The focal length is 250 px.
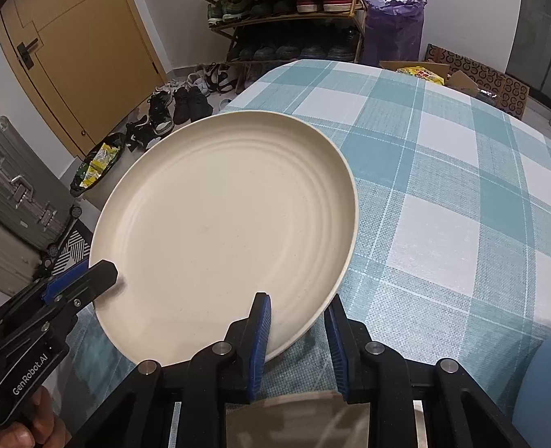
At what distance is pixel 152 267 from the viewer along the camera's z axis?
16.5cm

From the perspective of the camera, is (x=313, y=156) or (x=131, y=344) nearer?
(x=131, y=344)

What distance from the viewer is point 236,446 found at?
10.8 centimetres

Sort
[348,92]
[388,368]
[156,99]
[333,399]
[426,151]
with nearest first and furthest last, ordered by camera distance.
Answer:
[388,368], [333,399], [426,151], [348,92], [156,99]

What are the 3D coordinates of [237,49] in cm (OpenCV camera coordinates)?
(-20.3, -86.0, 100.4)

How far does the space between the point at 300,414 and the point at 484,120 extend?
1.302 feet

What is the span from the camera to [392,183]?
20.5cm

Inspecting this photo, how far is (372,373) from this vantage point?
0.204ft

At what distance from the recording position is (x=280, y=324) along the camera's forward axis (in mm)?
122

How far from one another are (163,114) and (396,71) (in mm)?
1114

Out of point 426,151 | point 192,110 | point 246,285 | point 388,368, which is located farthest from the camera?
point 192,110

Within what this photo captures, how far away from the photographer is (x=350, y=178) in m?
0.139

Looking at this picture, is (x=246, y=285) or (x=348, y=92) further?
(x=348, y=92)

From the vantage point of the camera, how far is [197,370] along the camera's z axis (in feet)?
0.208

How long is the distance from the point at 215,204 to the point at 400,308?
15.1cm

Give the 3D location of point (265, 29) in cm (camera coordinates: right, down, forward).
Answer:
(-7.2, -92.8, 92.5)

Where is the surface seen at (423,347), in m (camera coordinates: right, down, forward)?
(0.098, 0.082, 0.131)

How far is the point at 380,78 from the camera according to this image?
31.2 centimetres

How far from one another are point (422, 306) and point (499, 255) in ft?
0.303

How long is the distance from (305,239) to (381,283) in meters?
0.066

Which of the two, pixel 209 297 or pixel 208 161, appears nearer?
pixel 209 297

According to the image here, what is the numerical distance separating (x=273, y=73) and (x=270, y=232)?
33.5 cm

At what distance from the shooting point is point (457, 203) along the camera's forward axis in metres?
0.182
